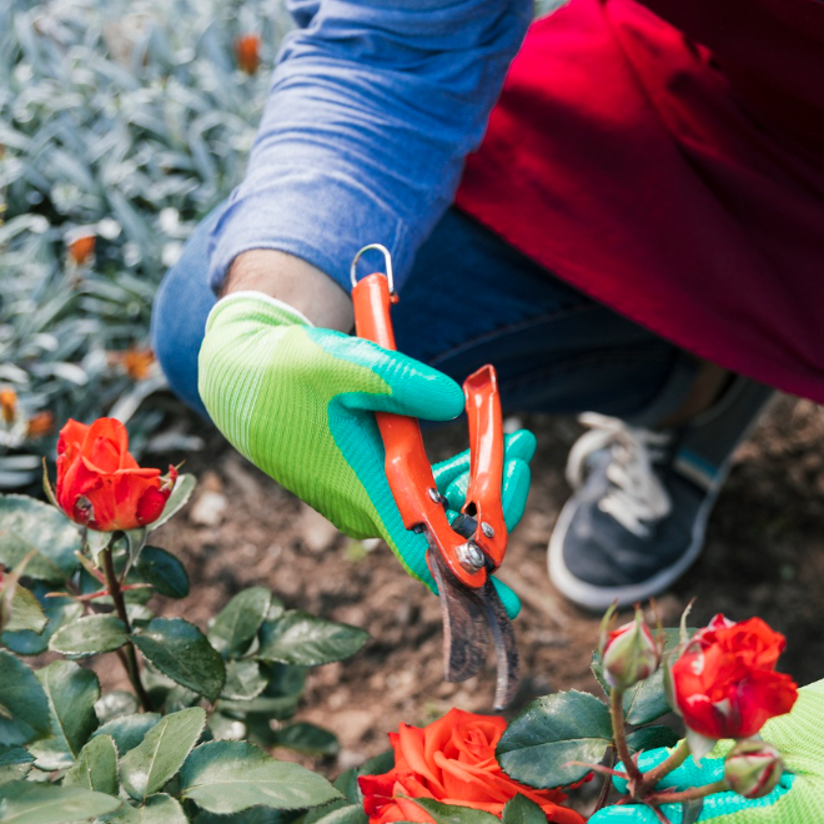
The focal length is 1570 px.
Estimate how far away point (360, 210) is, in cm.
78.6
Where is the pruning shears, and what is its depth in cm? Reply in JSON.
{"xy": [428, 511], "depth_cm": 66.8}
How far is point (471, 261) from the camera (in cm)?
90.2
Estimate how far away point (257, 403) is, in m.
0.710
